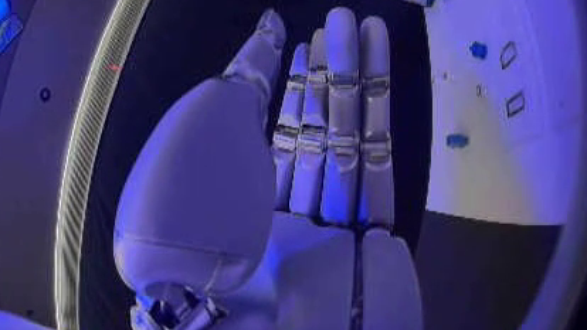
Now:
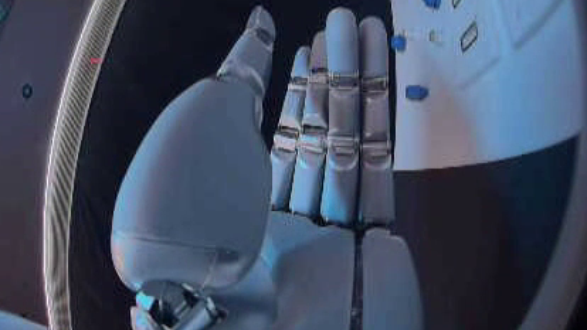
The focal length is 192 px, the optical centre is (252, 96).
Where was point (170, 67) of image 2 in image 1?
[192, 81]
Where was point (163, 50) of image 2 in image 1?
[185, 63]
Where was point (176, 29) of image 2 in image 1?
[198, 42]
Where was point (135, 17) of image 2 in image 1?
[155, 27]
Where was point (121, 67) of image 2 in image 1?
[140, 76]
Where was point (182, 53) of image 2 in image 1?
[204, 67]
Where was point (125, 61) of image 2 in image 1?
[145, 71]
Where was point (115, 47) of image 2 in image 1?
[134, 55]
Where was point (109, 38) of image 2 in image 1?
[129, 46]
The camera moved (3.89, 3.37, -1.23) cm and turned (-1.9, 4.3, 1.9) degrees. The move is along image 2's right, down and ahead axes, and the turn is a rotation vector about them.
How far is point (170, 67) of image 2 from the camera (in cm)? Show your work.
Match in image 1: (192, 81)
Lens distortion: small
With the camera's turn undone = (192, 81) rotated by (1.9, -4.3, -1.9) degrees = (175, 76)
Parallax in y = 76 − 67 = 9 px, too small to triangulate
Depth ≈ 81.5 cm
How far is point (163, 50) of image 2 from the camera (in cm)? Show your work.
Match in image 1: (185, 63)
Lens distortion: too large to triangulate
Depth ≈ 86.2 cm
